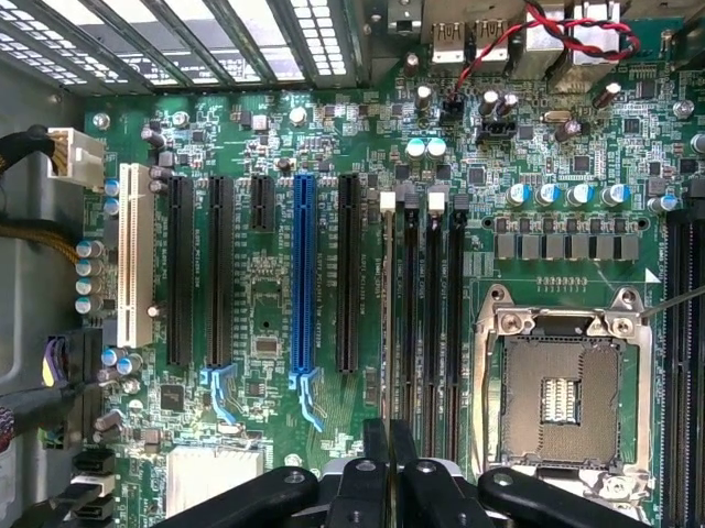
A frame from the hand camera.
Tell me how wide the processor socket located at x=563, y=402 is. I need it in inches. Answer in a sentence. From the image, the width of the processor socket located at x=563, y=402 is estimated at 1.9 inches.
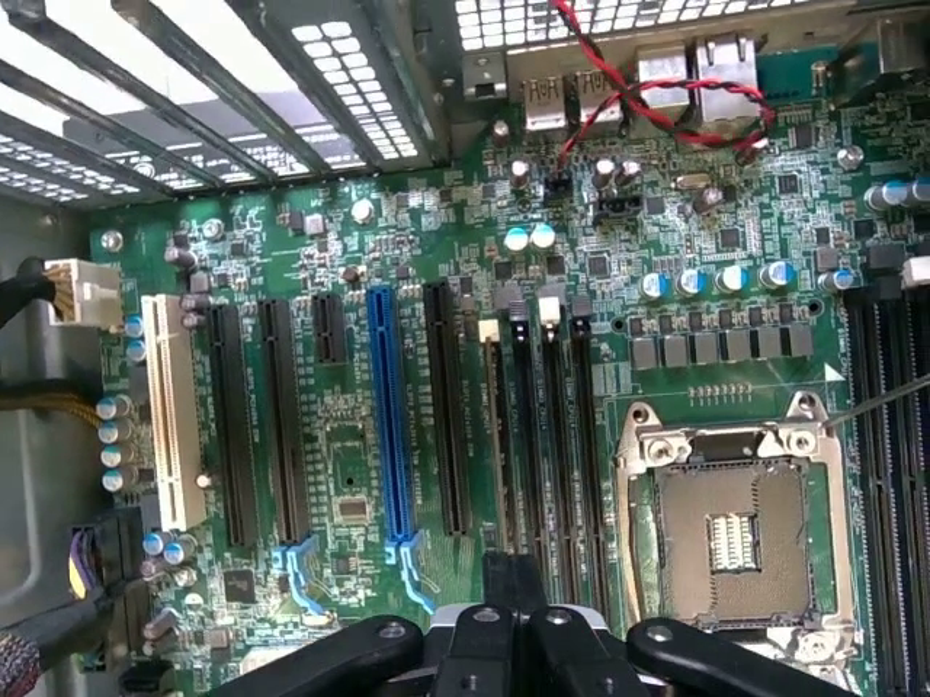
Tell me how wide the empty processor socket located at x=730, y=529 is. I need it in inches. Answer in a sentence. From the image, the width of the empty processor socket located at x=730, y=529 is estimated at 1.9 inches.
